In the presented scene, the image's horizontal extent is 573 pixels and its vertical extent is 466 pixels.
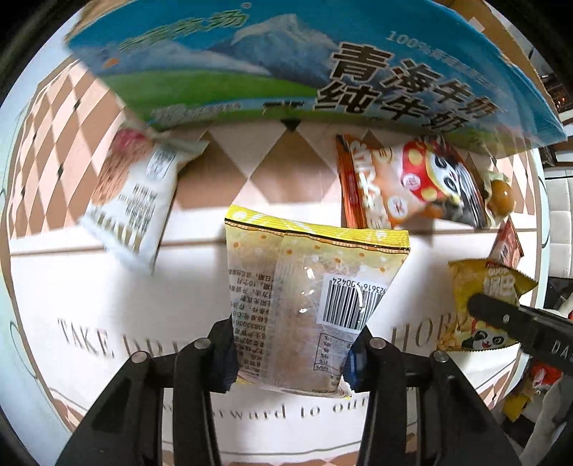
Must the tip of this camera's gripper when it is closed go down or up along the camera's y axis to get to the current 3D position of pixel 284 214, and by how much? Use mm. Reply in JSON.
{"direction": "up", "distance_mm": 50}

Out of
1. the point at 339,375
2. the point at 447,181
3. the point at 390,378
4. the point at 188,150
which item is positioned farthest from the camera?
the point at 447,181

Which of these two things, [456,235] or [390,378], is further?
[456,235]

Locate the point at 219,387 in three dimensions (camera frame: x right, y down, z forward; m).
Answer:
(-0.026, 0.053, 0.064)

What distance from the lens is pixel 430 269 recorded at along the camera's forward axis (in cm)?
14.6

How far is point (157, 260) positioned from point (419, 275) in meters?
0.183

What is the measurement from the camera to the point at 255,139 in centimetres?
11.5

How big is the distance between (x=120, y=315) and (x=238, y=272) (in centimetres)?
11.5

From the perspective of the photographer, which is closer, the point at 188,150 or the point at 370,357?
the point at 370,357

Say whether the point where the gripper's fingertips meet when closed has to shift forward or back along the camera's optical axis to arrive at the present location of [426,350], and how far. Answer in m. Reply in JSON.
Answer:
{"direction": "forward", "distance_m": 0.026}

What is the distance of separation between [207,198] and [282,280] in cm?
6.7

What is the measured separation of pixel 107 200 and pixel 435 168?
23.1 cm

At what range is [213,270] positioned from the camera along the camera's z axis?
122mm

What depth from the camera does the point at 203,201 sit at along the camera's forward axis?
0.375ft

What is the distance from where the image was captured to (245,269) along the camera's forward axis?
83 millimetres

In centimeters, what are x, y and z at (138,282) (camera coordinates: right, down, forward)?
(-9.8, 2.6, 11.5)

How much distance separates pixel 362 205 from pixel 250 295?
8.7cm

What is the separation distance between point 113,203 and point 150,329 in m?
0.088

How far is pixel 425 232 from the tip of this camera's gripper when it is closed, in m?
0.110

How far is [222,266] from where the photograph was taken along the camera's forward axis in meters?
0.122

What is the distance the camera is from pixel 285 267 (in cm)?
8.1

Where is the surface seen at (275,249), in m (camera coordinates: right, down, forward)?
(-0.005, 0.003, 0.082)

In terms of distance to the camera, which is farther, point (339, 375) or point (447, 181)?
point (447, 181)

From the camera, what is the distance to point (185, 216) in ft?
0.374

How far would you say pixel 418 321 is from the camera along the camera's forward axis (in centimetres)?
15.3

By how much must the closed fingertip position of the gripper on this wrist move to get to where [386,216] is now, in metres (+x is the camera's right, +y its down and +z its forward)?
(0.062, -0.051, 0.001)

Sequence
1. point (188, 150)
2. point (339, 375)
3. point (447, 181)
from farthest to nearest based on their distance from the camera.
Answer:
point (447, 181) → point (188, 150) → point (339, 375)
